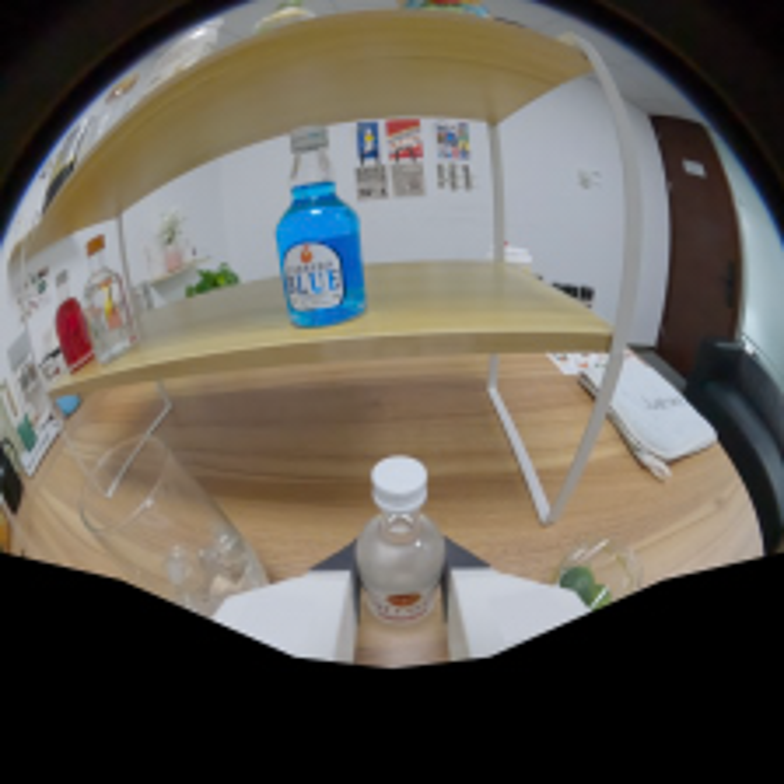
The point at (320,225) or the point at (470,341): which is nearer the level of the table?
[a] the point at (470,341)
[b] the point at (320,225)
a
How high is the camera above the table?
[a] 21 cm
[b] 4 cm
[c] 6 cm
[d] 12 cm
a
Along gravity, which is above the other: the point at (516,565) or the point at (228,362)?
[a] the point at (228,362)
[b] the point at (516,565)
a
